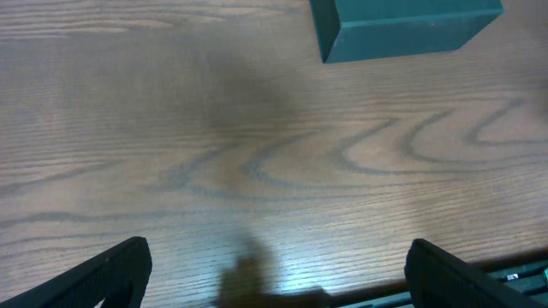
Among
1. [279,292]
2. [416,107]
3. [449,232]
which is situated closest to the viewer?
[279,292]

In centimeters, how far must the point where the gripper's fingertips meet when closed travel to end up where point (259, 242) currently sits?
24.7

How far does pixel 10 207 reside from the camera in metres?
0.32

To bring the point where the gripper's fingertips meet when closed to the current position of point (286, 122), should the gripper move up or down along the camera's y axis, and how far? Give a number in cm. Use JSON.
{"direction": "up", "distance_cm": 7.5}

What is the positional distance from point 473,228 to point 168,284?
0.38 metres

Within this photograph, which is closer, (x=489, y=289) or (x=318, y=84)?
(x=489, y=289)

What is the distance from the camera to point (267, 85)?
0.37 meters

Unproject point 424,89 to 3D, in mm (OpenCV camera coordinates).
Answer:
(208, -92, 389)

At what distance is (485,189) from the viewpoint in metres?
0.36

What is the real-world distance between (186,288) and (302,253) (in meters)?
0.14

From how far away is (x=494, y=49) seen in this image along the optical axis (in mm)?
411

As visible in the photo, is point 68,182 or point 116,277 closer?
point 116,277

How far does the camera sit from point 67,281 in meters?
0.06

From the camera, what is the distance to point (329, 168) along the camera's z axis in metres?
0.36

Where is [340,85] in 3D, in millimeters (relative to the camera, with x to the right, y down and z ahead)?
(87, -95, 381)

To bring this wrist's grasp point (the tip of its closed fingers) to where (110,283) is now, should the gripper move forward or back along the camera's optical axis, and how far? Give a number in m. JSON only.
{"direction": "back", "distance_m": 0.018}

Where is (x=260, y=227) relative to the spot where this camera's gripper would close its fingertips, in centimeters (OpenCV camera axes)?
(-1.8, 5.4, 24.0)

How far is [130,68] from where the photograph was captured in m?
0.36

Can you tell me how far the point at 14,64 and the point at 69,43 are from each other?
0.07 meters

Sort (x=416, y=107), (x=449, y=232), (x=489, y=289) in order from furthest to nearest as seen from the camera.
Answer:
(x=416, y=107), (x=449, y=232), (x=489, y=289)

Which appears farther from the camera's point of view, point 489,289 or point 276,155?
point 276,155

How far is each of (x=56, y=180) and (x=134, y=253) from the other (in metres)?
0.32

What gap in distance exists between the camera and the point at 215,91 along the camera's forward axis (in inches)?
14.42

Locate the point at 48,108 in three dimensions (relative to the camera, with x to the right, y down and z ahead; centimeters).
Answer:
(-28.8, -5.9, 34.7)

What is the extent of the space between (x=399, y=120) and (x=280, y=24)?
0.699 feet

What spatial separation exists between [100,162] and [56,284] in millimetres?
321

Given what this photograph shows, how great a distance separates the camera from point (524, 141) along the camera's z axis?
15.04 inches
